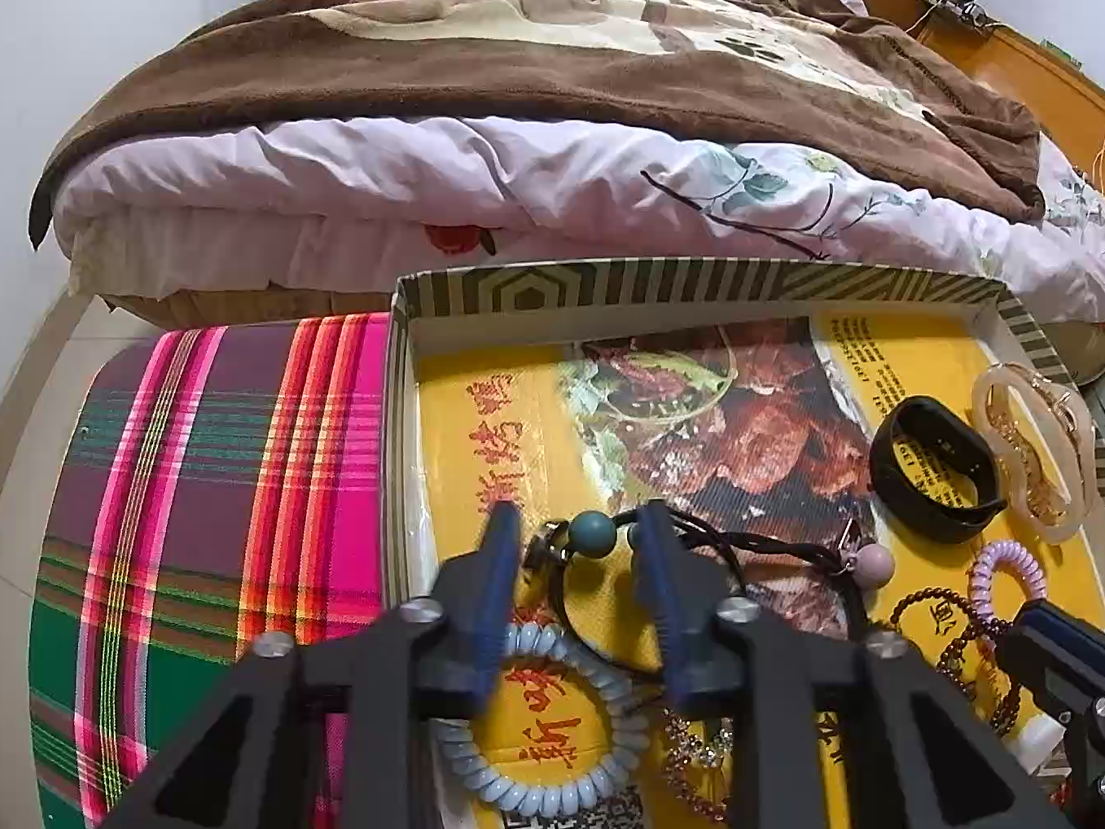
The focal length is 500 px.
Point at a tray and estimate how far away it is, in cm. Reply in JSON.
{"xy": [671, 287], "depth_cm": 18.3}
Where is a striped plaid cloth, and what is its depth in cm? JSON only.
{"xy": [208, 466], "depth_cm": 13.9}
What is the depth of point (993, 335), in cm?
22.9
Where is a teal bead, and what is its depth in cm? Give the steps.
Location: (591, 532)
Edge pixels: (569, 522), (615, 545)
Span in pixels = sqrt((615 - 569)**2 + (545 - 522)**2) = 51 px
Physical span ~ 1.4 cm
Distance = focal length * physical span / span in pixels = 500 * 1.4 / 51 = 13.7 cm
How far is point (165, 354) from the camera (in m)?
0.163
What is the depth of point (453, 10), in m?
0.561
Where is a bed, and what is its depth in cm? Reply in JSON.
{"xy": [550, 84], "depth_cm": 44.4}
